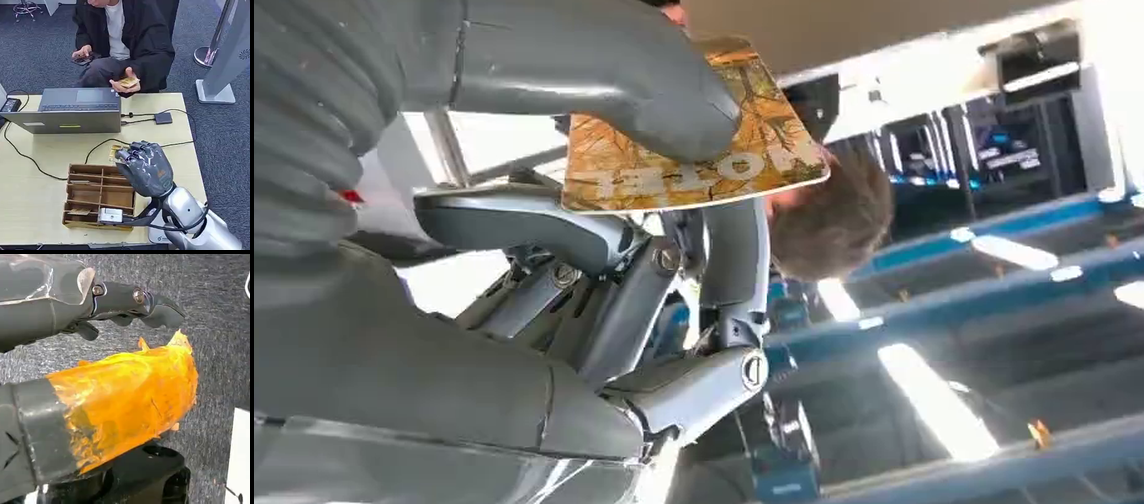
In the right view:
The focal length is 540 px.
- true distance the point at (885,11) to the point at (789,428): 2.11 m
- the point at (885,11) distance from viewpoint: 0.27 m
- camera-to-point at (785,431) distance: 2.20 m
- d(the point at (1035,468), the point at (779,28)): 2.52 m
